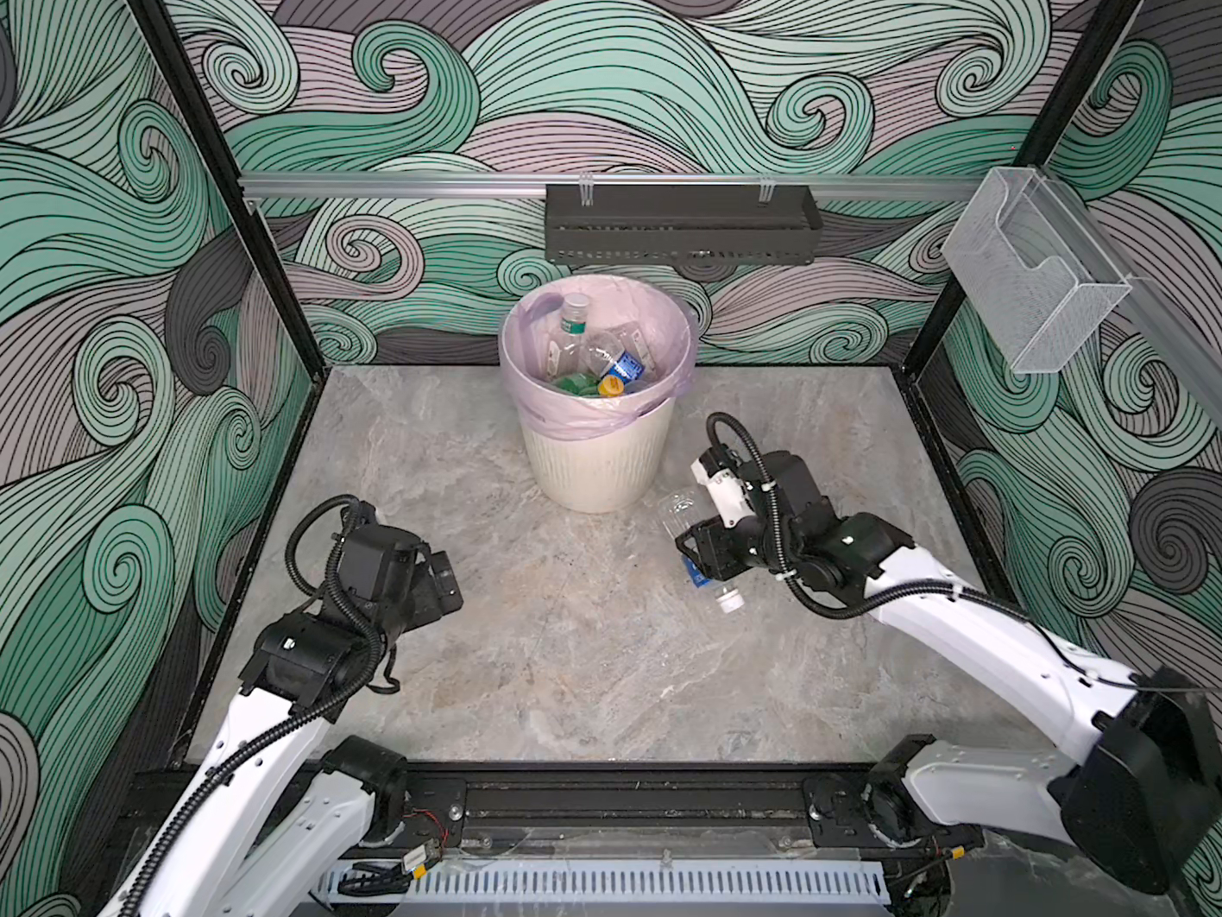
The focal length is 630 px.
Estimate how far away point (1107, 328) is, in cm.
81.6
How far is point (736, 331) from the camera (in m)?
1.22
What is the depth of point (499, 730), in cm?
81.4
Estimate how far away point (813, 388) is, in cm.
120.0
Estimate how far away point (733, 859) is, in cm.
72.5
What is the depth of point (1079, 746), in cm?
42.6
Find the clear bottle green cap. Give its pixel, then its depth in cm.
(570, 357), 97.1 cm
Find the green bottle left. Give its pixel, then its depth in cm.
(580, 384), 92.1 cm
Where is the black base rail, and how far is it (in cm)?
(449, 812), 74.3 cm
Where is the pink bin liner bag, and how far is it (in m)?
(534, 315), 0.941 m
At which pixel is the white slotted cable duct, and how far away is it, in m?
(830, 882), 0.710 m
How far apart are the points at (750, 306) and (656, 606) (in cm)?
58.5
